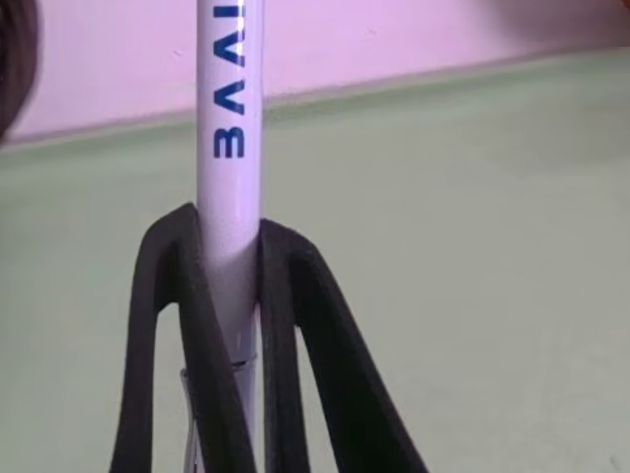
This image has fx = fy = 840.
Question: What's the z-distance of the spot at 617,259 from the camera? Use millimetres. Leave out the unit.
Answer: 343

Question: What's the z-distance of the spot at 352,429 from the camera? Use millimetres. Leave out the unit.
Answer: 95

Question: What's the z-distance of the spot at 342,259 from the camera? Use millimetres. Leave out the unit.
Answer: 314

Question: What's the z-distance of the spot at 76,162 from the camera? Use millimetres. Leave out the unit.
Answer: 295

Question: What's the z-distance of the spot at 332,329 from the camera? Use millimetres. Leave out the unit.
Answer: 106

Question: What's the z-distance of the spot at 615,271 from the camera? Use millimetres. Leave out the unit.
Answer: 341

